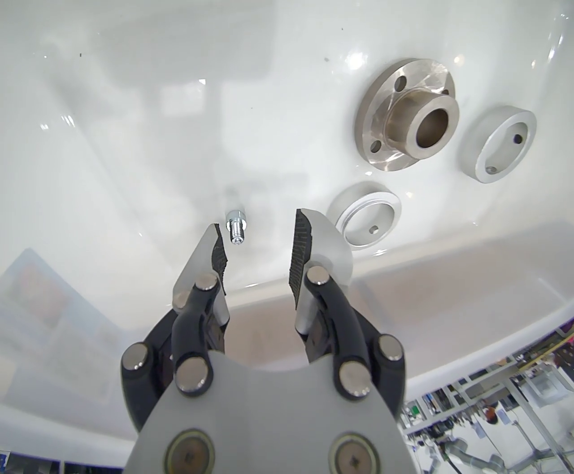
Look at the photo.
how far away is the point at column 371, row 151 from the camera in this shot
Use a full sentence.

The point at column 371, row 151 is at a depth of 12.1 cm.

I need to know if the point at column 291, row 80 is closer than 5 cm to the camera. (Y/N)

N.

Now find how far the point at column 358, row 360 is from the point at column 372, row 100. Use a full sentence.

A straight line from the point at column 372, row 100 to the point at column 358, row 360 would be 11.1 cm long.

